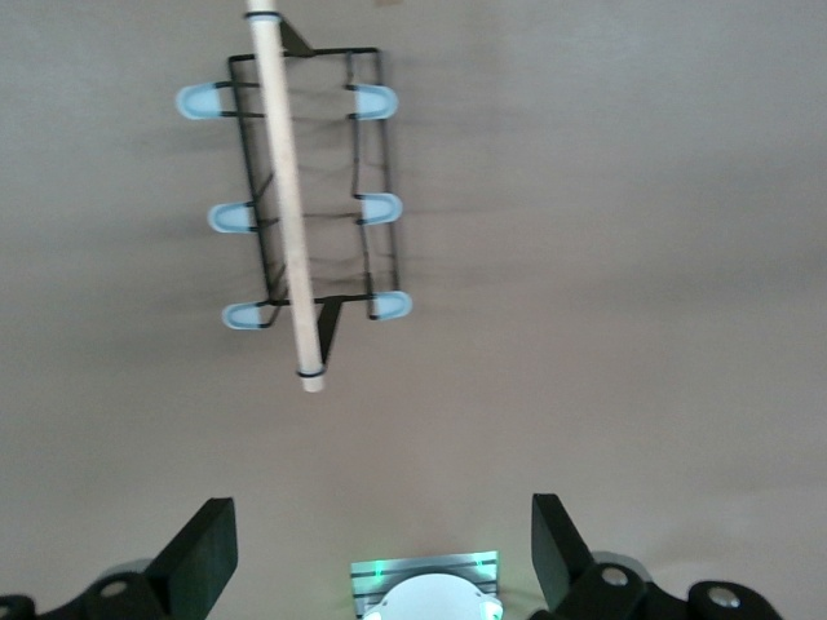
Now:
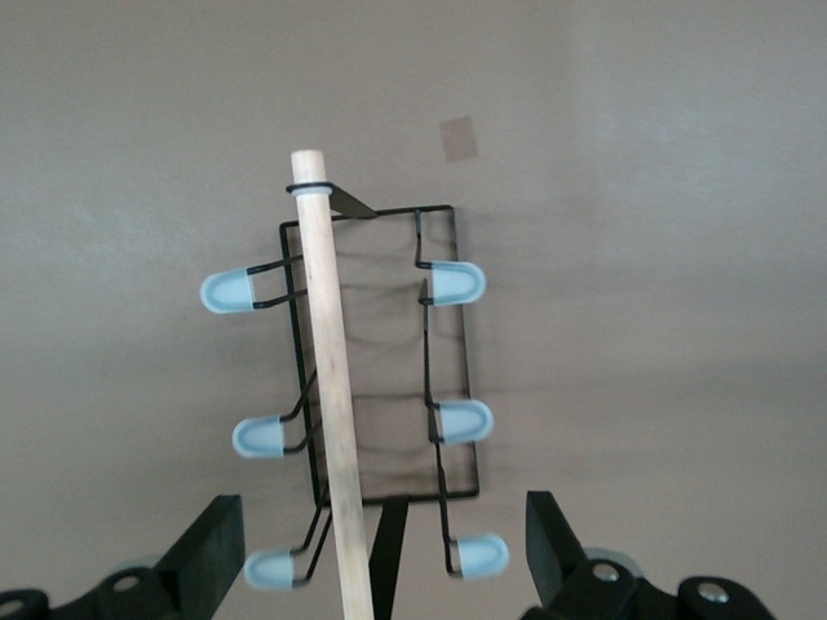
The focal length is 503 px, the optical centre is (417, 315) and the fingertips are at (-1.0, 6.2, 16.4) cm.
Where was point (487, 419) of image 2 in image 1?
[398, 207]
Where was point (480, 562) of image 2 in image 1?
[392, 309]
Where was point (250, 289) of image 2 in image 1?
[216, 101]
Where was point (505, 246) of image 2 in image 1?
[423, 88]
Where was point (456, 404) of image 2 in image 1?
[375, 196]
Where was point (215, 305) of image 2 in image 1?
[189, 112]
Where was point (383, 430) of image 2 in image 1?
[322, 244]
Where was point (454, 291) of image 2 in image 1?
[373, 108]
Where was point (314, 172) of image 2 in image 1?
[266, 3]
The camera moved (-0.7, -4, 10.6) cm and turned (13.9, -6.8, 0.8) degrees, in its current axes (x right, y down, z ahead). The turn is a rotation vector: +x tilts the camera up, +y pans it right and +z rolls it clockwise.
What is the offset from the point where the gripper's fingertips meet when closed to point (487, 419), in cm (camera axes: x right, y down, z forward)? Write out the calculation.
In image 1: (398, 207)
Lens distortion: small
Corrected for the turn = (398, 207) rotated by (-13.9, 6.8, -0.8) degrees = (457, 331)
Shift in y = 331 - 419 = -88 px
Pixels from centre = 331 - 315 = 16 px
Depth = (focal length * move down - pixels from centre * move ahead) / shift = (503 * (-4) - 16 * 10.6) / (-88) = (-2012 - 169.6) / (-88) = -2181.6 / (-88) = 24.8 cm
Right of the camera = (x - centre x) * depth / focal length = (487 - 417) * 24.8 / 503 = 3.5 cm
Down from the camera = (y - centre y) * depth / focal length = (419 - 315) * 24.8 / 503 = 5.1 cm
From the fingertips = (right, down, depth) - fingertips = (3.5, 5.1, 24.8) - (-1.0, 6.2, 16.4) = (4.5, -1.1, 8.4) cm
Is that point where the fingertips would close? no
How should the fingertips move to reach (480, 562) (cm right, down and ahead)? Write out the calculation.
In image 1: (392, 309)
Lens distortion: small
Corrected for the turn = (392, 309) rotated by (-13.9, 6.8, -0.8) degrees = (453, 433)
Shift in y = 433 - 562 = -129 px
Pixels from centre = 433 - 315 = 118 px
Depth = (focal length * move down - pixels from centre * move ahead) / shift = (503 * (-4) - 118 * 10.6) / (-129) = (-2012 - 1250.8) / (-129) = -3262.8 / (-129) = 25.3 cm
Right of the camera = (x - centre x) * depth / focal length = (480 - 417) * 25.3 / 503 = 3.2 cm
Down from the camera = (y - centre y) * depth / focal length = (562 - 315) * 25.3 / 503 = 12.4 cm
From the fingertips = (right, down, depth) - fingertips = (3.2, 12.4, 25.3) - (-1.0, 6.2, 16.4) = (4.2, 6.2, 8.9) cm
Is that point where the fingertips would close? no
